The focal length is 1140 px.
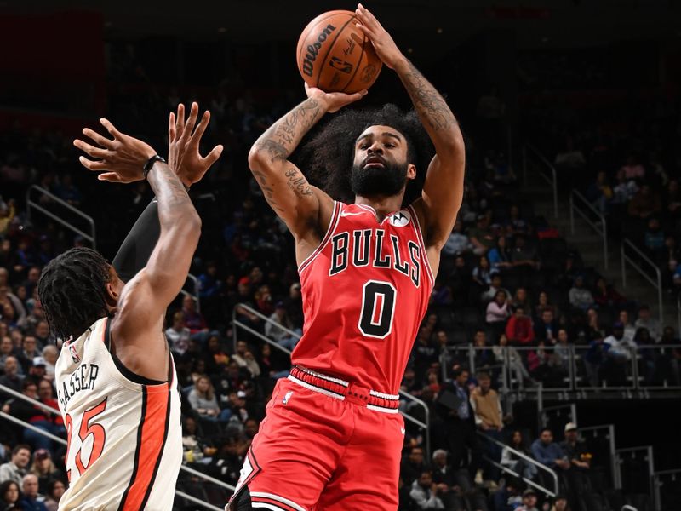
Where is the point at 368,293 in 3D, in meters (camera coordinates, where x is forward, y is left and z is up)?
(4.70, -0.11, -0.16)

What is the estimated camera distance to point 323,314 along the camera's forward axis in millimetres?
4672

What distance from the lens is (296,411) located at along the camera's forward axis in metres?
4.61

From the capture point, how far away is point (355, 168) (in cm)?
509

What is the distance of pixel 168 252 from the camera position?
357 centimetres

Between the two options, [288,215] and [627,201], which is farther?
[627,201]

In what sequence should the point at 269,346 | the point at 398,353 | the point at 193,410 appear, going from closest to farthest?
1. the point at 398,353
2. the point at 193,410
3. the point at 269,346

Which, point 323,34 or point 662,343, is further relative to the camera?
point 662,343

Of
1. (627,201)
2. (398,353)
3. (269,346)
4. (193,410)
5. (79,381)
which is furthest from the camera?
(627,201)

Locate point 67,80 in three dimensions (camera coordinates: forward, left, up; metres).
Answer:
(19.77, 4.72, 3.02)

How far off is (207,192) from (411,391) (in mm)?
5745

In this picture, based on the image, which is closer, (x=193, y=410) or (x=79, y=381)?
(x=79, y=381)

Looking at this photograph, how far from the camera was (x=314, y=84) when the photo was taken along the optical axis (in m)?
5.17

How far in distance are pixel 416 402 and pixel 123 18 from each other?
10.4 m

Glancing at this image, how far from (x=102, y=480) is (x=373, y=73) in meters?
2.31

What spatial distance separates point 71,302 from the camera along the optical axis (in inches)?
143

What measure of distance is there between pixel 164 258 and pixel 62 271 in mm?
353

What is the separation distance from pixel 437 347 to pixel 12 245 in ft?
17.6

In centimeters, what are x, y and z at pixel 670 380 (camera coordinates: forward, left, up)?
(1527, -440, -166)

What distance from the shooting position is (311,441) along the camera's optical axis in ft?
14.8

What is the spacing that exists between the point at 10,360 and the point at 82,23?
34.5 ft

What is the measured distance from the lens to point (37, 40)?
19.3m

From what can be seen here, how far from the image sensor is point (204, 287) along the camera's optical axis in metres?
15.0
